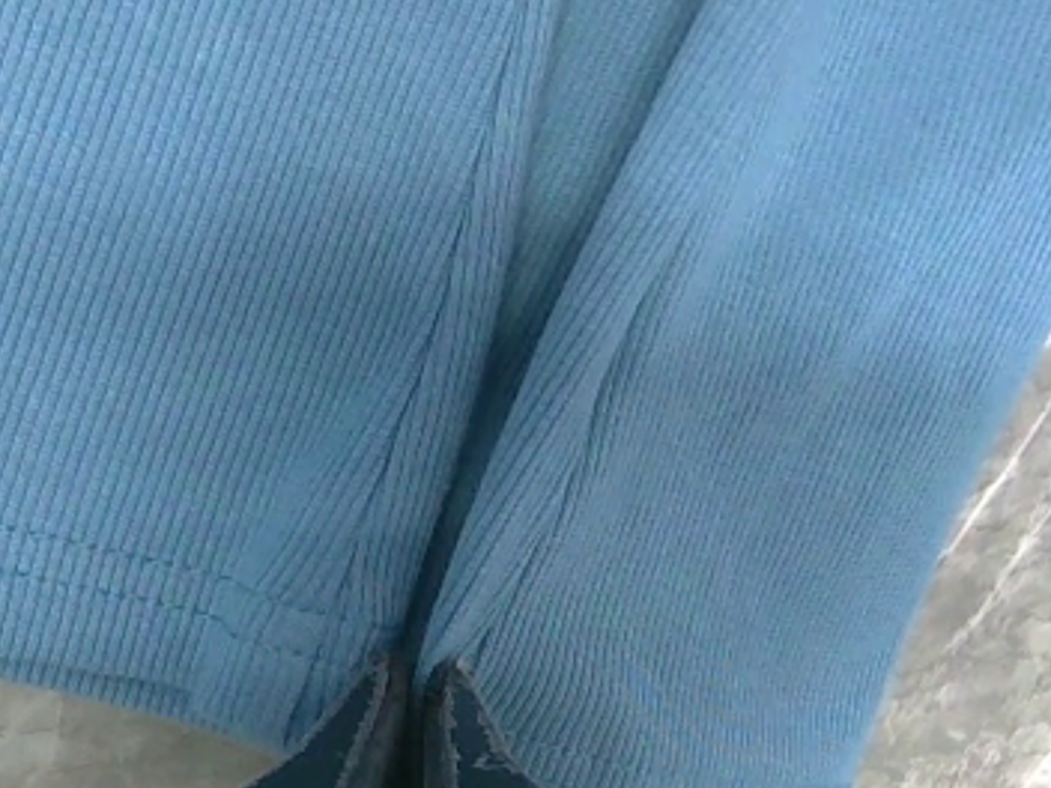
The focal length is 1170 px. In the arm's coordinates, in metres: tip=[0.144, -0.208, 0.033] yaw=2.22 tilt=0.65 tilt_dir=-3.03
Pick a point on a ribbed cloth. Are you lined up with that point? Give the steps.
Ribbed cloth: pixel (55, 228)
Spot straight below the gripper: (401, 667)
Error right in the image ≈ -0.037 m
Error up in the image ≈ 0.057 m
Image right, in the arm's axes = (cos(yaw), sin(yaw)) = (cos(2.22), sin(2.22)) = (-0.605, 0.797)
Image up, in the arm's axes = (-sin(yaw), cos(yaw)) = (-0.797, -0.605)
Move = error right × image right + error up × image up = -0.037 × (-0.605, 0.797) + 0.057 × (-0.797, -0.605) = (-0.023, -0.064) m
Target = tip + move = (0.144, -0.208) + (-0.023, -0.064) = (0.121, -0.272) m
Distance to move = √((-0.023)² + (-0.064)²) = 0.068 m
Lined up (within 0.02 m)? 0.068 ≥ 0.02, so no
